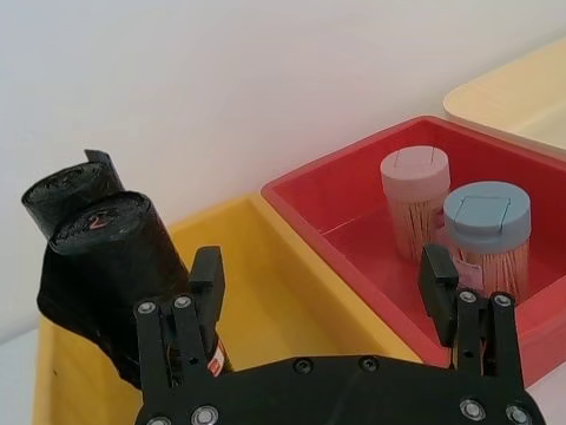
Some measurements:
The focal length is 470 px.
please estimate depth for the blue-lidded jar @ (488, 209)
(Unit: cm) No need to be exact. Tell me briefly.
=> 26 centimeters.
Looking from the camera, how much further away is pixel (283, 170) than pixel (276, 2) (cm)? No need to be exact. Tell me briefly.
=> 6 centimeters more distance.
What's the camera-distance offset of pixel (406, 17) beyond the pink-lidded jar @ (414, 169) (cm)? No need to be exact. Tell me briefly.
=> It's 14 centimeters farther away.
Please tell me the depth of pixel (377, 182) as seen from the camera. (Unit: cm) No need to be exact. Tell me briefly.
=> 43 centimeters or so.
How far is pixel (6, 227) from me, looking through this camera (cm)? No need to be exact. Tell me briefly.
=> 41 centimeters.
